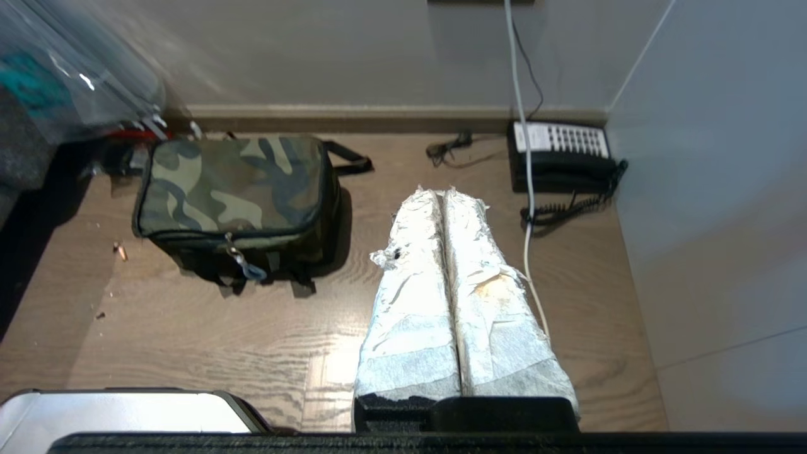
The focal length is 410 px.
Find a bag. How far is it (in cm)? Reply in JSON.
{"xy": [239, 197], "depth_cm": 67.8}
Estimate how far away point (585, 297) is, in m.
0.764
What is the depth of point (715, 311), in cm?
55.7
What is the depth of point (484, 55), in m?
0.761
